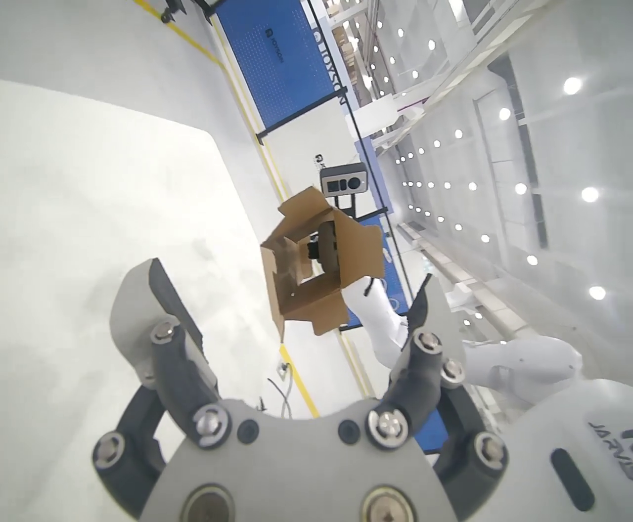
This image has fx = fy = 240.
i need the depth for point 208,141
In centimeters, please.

From the viewpoint of this photo, point 208,141 is 60.6 centimeters away.

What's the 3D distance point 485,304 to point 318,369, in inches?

Measured point to point, point 485,304 and point 318,369 are 177.9 inches apart.

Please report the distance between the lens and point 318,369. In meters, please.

The distance from the camera to point 318,369 is 2.397 meters.

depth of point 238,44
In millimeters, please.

Point 238,44 lies at roughly 2646 millimeters from the camera.

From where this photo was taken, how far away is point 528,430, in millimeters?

Relative to the camera, point 528,430 sits at a depth of 287 millimeters.

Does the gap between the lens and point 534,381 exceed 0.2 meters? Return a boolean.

true

